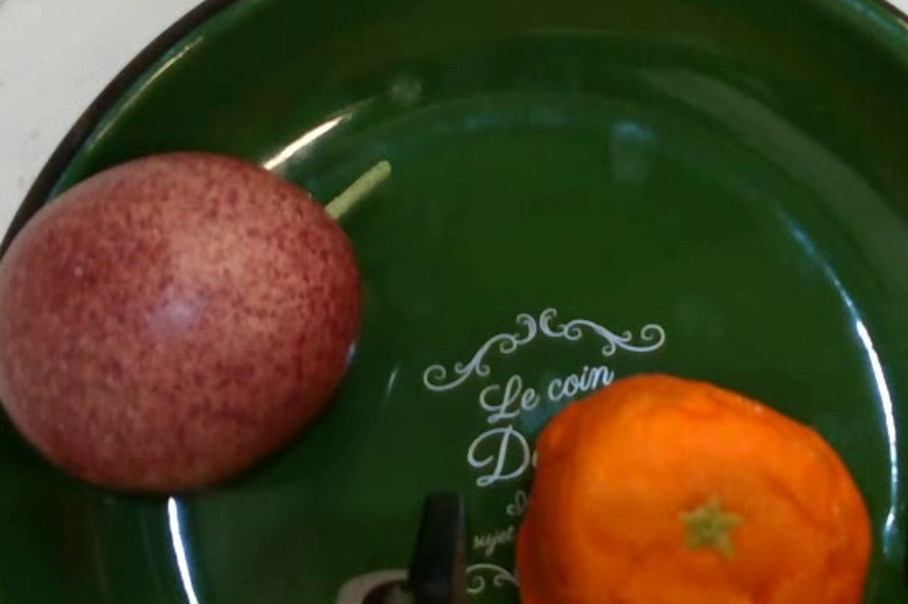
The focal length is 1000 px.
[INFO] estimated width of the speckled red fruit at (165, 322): 7 cm
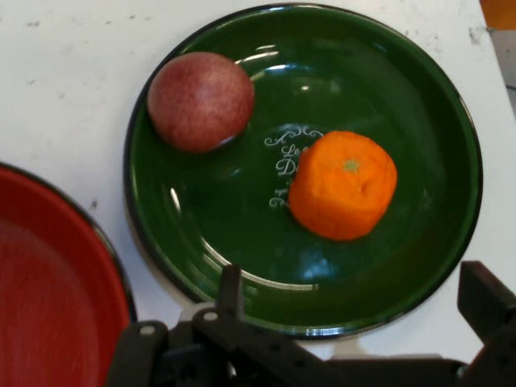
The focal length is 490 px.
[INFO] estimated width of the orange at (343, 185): 6 cm
